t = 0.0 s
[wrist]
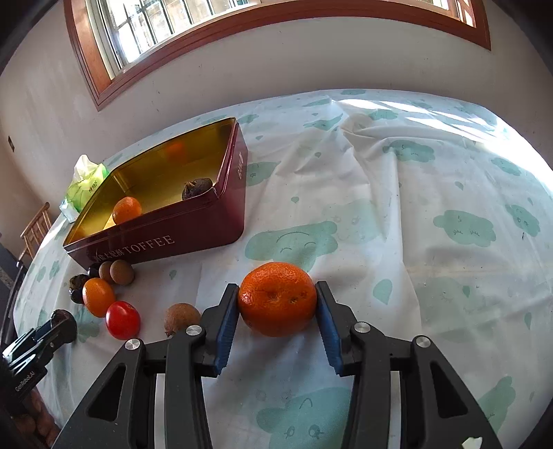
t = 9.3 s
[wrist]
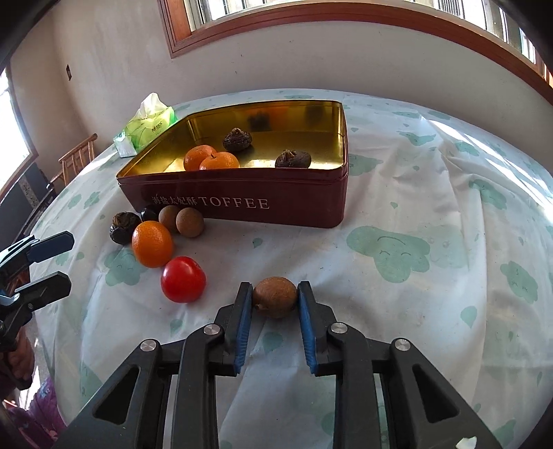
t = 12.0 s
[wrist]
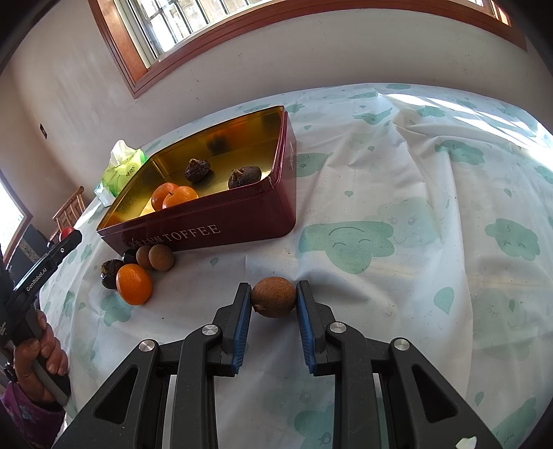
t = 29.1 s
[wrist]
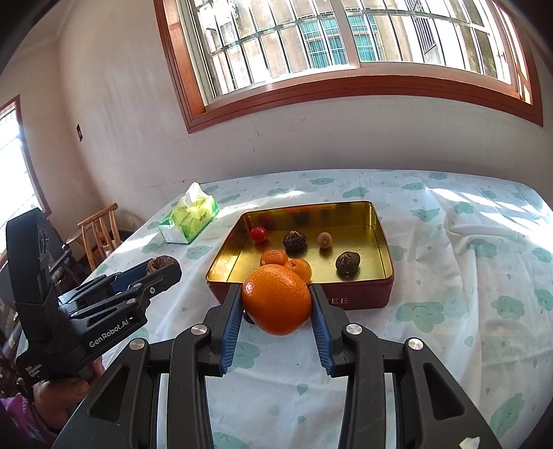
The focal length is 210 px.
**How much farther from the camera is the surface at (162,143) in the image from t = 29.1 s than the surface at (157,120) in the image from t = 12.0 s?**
24.3cm.

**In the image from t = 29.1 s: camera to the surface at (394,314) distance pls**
21.0cm.

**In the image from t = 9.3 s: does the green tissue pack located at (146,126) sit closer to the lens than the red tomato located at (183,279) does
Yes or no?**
No.

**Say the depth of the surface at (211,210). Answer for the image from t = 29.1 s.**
50.9cm.

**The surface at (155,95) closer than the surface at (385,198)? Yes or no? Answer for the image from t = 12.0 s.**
No.

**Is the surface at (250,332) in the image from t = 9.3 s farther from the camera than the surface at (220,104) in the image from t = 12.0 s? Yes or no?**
No.

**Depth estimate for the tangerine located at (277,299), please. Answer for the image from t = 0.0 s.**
9.6cm.

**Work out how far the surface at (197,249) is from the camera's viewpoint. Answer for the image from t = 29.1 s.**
42.5cm.

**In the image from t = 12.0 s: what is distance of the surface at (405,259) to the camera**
11.7cm.

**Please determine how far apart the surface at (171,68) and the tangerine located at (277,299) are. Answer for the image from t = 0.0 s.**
78.0cm.

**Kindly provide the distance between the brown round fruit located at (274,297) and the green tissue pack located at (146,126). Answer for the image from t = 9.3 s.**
43.5cm.

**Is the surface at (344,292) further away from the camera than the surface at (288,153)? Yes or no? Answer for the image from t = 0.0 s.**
No.

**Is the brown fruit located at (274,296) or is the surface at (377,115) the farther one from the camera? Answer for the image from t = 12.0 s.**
The surface at (377,115).

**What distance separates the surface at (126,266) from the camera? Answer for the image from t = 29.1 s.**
44.3cm.

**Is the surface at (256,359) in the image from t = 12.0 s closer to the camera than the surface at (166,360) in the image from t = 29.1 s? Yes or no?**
No.

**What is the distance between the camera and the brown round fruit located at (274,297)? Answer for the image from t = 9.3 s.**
10.8cm.

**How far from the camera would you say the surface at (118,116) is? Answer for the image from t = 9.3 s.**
108.4cm.

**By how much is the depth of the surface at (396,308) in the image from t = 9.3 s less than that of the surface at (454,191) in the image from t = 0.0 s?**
4.1cm.

